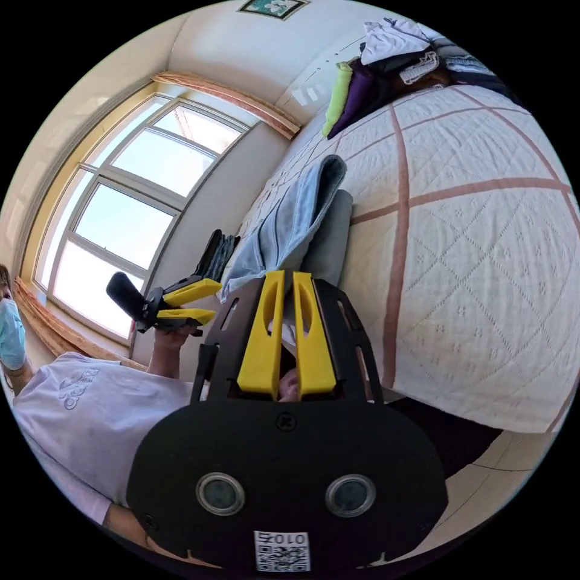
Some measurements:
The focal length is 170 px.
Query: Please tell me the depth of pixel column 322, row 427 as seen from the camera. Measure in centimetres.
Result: 4.4 cm
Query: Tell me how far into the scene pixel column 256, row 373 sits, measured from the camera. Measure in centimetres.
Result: 6.4 cm
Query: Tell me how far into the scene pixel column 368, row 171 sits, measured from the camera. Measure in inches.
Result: 7.8 in
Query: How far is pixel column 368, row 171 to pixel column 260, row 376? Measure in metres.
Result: 0.290 m
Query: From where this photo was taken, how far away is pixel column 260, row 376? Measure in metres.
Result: 0.063 m
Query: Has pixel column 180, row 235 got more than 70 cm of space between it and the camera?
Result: Yes
